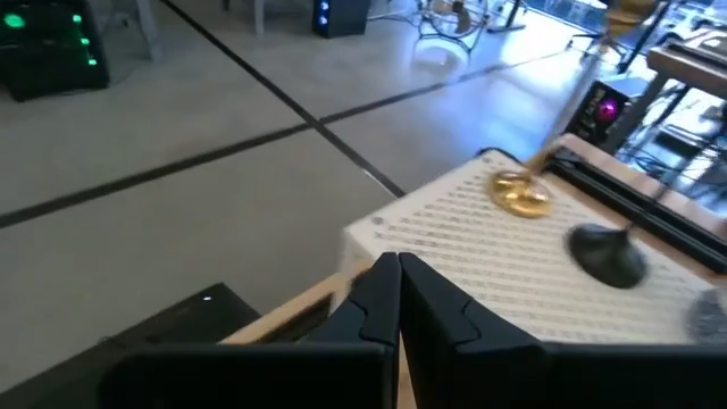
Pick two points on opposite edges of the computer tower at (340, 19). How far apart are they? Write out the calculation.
Real size ~ 53.8 cm
Edge pixels: (312, 19), (366, 19)
Apparent size = 366 - 312 = 54 px
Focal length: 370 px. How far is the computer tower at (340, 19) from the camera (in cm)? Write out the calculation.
Distance from the camera = focal length * real size / apparent size = 370 * 53.8 / 54 = 368.6 cm
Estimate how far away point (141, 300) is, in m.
1.27
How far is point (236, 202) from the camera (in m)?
1.69
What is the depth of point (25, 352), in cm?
108.6
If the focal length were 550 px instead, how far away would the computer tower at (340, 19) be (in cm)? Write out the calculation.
Distance from the camera = focal length * real size / apparent size = 550 * 53.8 / 54 = 548.0 cm
